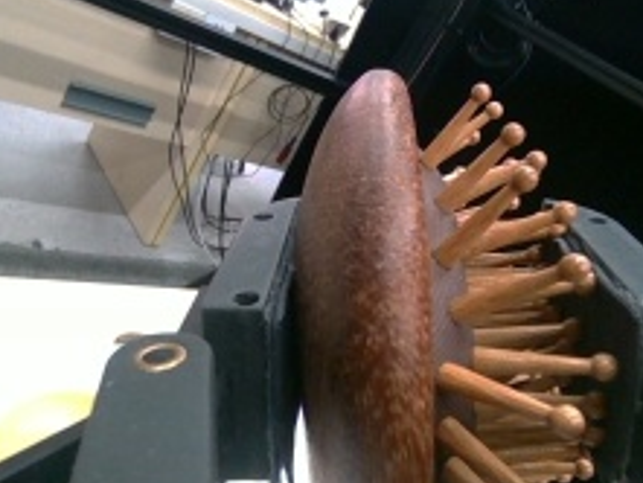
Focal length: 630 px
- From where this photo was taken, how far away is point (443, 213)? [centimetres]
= 11.8
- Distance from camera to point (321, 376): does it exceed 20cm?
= no
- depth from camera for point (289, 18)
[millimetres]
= 1648
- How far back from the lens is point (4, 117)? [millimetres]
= 1986
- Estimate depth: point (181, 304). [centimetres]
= 58.8
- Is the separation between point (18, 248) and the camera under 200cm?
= yes
